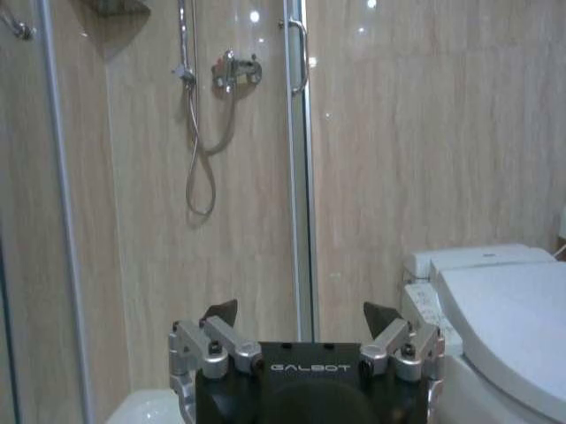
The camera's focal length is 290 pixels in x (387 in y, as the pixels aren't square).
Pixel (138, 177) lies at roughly 4.1 feet from the camera.
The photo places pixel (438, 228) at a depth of 4.1 feet.
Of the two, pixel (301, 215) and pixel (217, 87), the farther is pixel (217, 87).
